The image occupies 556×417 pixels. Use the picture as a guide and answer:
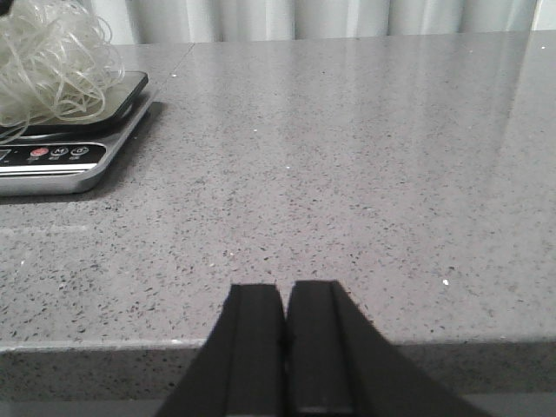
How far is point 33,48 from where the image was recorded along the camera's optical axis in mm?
332

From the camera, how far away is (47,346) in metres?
0.193

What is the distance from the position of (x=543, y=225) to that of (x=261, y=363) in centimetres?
24.6

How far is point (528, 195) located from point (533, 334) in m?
0.128

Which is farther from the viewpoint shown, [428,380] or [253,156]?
[253,156]

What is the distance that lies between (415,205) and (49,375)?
0.225 metres

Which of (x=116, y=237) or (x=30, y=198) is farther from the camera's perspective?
(x=30, y=198)

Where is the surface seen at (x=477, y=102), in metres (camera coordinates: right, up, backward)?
(0.209, 0.100, -0.447)

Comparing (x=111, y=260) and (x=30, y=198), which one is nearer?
(x=111, y=260)

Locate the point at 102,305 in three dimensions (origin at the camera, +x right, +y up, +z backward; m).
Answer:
(-0.085, -0.053, -0.213)

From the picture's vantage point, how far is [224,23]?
0.752 metres

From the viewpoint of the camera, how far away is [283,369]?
0.254 feet

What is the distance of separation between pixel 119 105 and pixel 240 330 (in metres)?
0.321

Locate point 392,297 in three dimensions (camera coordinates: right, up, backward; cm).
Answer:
(5.7, -4.9, -21.1)

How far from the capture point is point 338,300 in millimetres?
96

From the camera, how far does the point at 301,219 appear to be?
0.271 m

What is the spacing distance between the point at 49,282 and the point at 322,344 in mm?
195

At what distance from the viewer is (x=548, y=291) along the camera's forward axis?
211mm

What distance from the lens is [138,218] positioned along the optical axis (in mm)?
278

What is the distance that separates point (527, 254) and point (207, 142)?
0.257 m

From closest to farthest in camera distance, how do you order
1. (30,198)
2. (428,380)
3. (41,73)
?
1. (428,380)
2. (30,198)
3. (41,73)

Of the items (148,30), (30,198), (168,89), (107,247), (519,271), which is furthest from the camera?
(148,30)

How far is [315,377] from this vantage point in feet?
0.242
